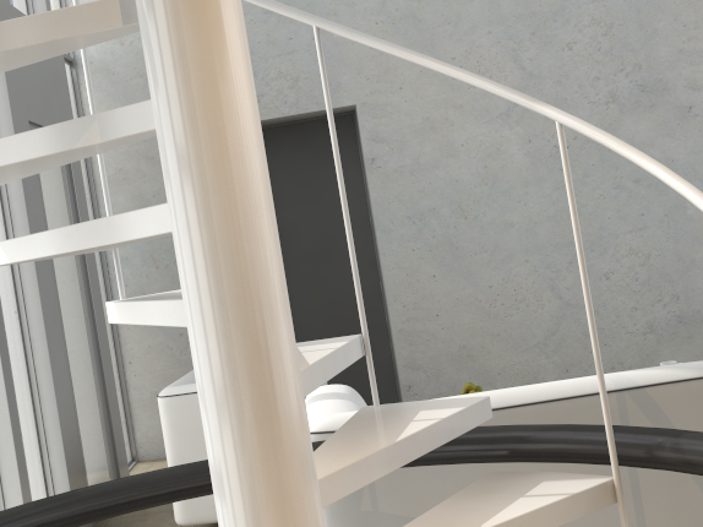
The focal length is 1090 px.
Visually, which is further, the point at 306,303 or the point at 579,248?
the point at 306,303

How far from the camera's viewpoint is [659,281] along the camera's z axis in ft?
23.5

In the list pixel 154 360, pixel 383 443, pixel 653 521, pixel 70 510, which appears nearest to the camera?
pixel 383 443

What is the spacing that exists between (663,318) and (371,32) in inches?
103

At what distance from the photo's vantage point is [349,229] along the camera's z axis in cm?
301

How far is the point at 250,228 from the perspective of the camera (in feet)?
6.48

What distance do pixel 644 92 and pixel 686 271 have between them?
1.18 m

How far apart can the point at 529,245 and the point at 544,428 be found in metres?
4.31

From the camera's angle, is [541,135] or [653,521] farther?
[541,135]

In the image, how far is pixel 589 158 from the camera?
7.15 m

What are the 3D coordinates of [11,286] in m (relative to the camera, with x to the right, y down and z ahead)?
(-1.61, 0.11, 5.05)

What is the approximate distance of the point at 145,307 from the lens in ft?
8.41

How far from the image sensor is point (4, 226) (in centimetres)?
506

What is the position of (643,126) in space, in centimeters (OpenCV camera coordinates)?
(187, -88, 715)

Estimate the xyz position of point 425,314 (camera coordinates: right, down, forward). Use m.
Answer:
(0.48, 0.33, 7.16)

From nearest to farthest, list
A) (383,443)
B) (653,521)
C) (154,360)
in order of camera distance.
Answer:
1. (383,443)
2. (653,521)
3. (154,360)

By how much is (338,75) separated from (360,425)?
465 cm

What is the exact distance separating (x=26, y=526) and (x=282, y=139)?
193 inches

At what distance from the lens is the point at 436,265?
7147 mm

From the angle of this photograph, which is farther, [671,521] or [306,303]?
[306,303]

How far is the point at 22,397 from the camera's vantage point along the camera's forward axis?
4.97 m

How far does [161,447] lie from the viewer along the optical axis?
7146 millimetres

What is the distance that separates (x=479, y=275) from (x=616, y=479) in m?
4.50
